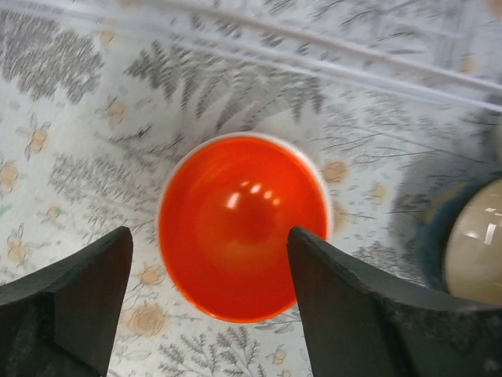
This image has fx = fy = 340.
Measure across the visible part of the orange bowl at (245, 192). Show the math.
True size ≈ 11.7 cm
Opposite edges: (196, 307), (283, 141)
Size in the image = √((283 − 196)² + (307 − 141)²) = 187 px
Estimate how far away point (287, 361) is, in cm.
29.8
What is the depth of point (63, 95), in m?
0.25
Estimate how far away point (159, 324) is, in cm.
28.0
